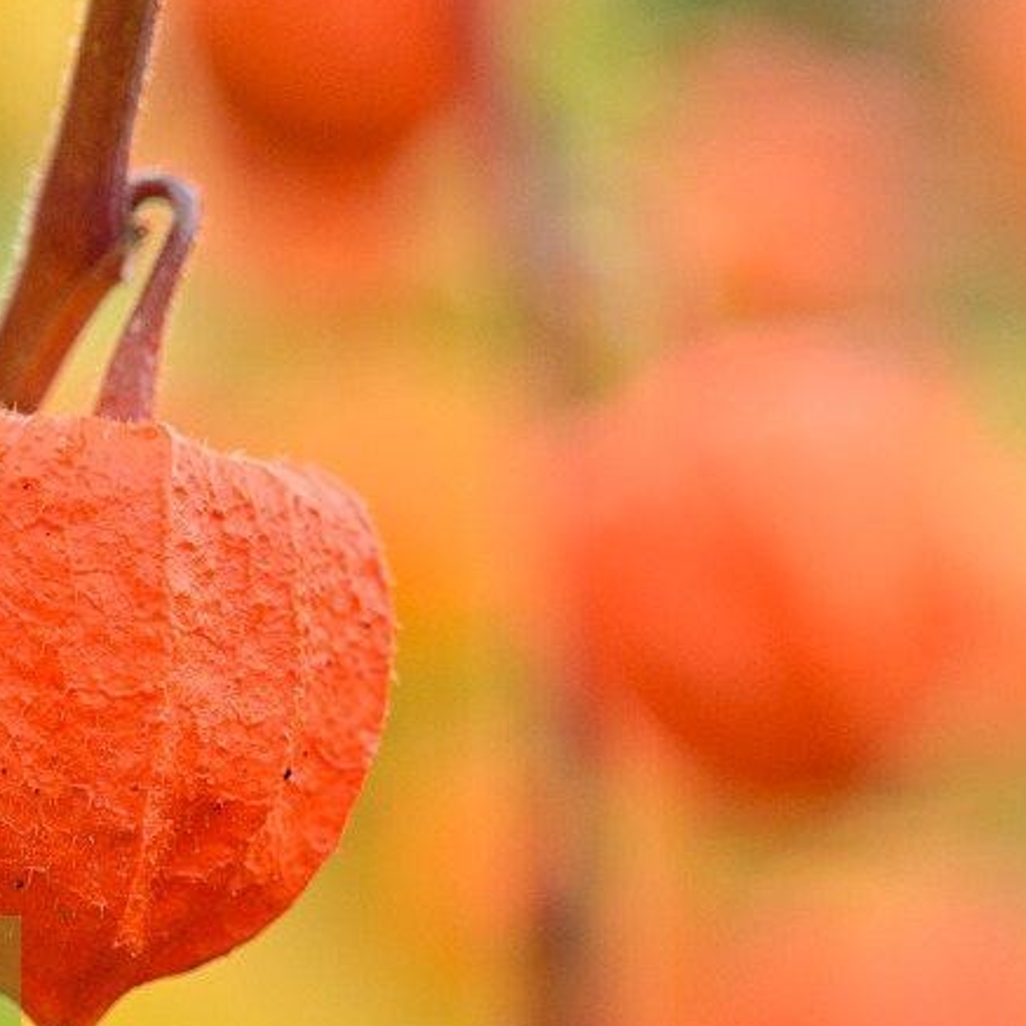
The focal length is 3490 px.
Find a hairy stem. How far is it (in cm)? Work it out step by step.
Position in the image: (153, 304)
Endpoints: (123, 421), (179, 179)
Size in the image = √((179 − 123)² + (421 − 179)²) = 248 px
Actual size ≈ 2.0 cm
Distance = focal length × actual size ÷ size in the image = 3490 × 2.0 ÷ 248 = 28.1 cm
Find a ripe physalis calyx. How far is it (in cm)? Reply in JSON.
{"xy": [99, 679], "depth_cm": 26.3}
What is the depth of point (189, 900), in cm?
27.1
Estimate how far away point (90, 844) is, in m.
0.264
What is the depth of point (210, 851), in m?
0.269
